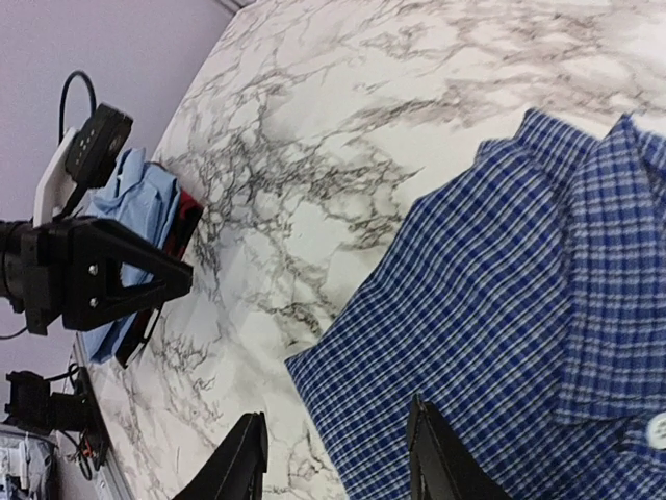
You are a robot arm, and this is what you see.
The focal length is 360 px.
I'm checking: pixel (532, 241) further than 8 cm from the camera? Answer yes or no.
Yes
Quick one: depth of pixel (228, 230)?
It's 32.5 cm away.
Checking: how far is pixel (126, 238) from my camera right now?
21.7 cm from the camera.
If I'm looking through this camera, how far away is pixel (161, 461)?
Somewhere near 29.0 cm.
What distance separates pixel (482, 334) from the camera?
Close to 13.8 cm.
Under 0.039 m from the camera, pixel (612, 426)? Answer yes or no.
No
